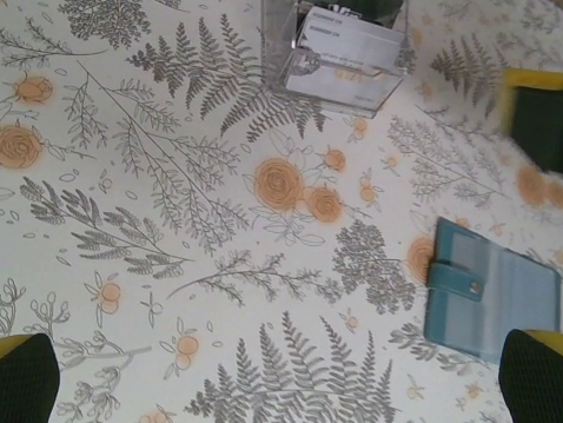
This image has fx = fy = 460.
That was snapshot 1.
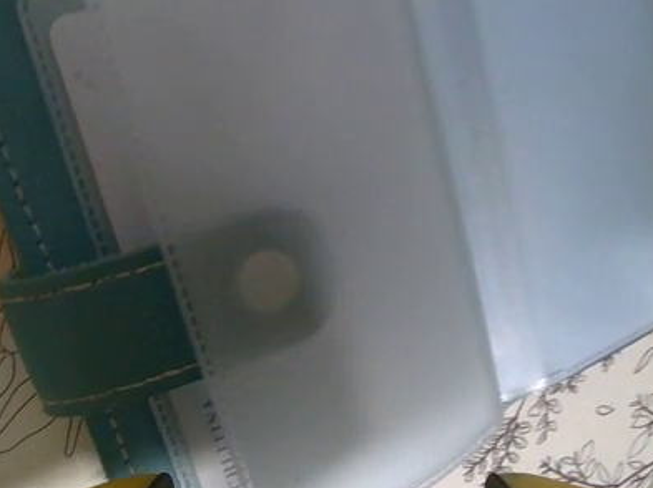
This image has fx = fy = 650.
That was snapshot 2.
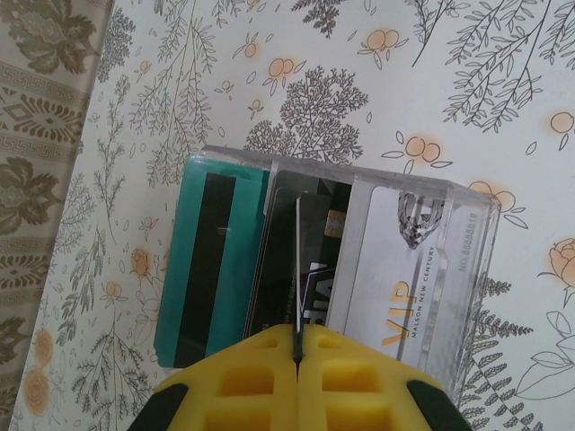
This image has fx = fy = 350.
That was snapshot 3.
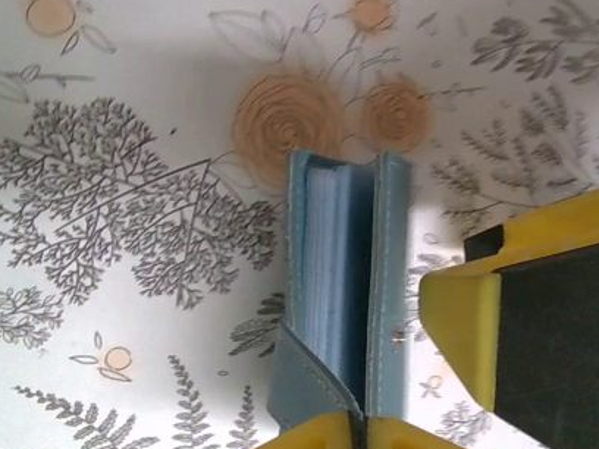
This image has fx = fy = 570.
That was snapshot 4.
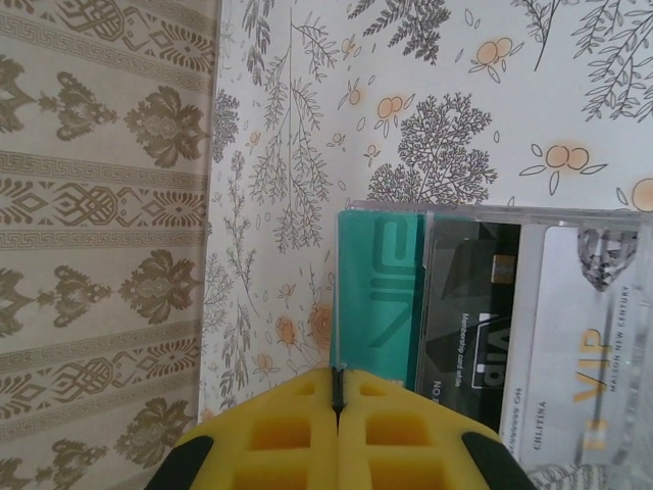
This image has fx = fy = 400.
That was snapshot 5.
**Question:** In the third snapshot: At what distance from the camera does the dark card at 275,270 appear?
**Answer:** 14.1cm

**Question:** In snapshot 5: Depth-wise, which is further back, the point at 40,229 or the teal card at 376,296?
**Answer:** The point at 40,229

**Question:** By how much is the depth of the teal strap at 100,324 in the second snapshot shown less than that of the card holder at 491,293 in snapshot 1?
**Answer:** 31.6cm

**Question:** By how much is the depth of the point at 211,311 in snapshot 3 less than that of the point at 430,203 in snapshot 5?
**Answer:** 6.2cm

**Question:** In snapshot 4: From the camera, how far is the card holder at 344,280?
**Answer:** 14.3cm

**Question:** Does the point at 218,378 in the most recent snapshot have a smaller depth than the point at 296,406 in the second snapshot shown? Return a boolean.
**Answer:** False

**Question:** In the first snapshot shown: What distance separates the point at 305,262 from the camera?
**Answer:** 34.0cm

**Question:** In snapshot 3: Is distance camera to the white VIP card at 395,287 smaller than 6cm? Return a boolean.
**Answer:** False

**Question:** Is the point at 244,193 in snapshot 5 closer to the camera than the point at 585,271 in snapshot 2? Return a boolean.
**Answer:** False

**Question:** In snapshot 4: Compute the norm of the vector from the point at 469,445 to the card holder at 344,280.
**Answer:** 13.4cm

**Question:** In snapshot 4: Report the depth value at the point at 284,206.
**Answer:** 19.7cm

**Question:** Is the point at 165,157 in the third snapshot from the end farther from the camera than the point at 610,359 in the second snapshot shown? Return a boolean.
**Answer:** True

